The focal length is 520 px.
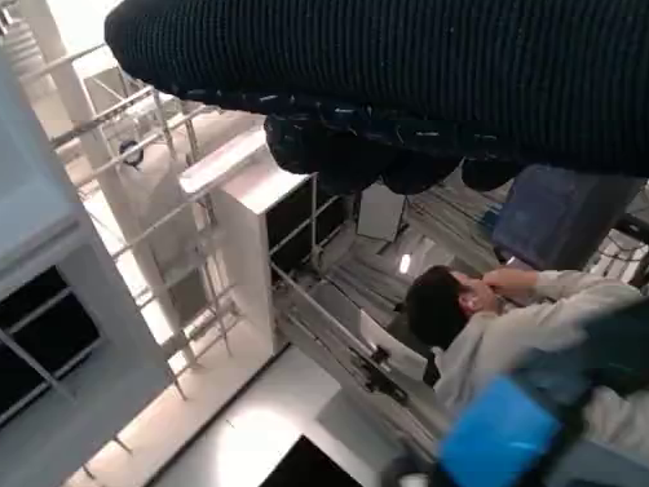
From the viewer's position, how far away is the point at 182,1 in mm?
75

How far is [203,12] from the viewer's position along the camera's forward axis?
72 mm

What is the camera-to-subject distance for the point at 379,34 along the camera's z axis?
2.39 inches

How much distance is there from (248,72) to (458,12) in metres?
0.03

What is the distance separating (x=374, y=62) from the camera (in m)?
0.06

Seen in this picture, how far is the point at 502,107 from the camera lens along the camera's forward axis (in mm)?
58

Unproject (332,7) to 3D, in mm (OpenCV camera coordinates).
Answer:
(1, -28, 62)

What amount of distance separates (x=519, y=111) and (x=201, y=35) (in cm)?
4.4

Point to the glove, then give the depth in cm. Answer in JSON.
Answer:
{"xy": [480, 51], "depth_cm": 5.7}

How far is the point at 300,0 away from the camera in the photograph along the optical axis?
0.212 feet

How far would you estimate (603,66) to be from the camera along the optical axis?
0.05 metres

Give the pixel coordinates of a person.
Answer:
(506, 321)

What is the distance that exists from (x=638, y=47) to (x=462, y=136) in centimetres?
2.1

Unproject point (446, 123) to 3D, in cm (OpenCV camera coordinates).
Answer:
(1.5, -1.5, 6.3)

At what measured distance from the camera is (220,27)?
0.07m
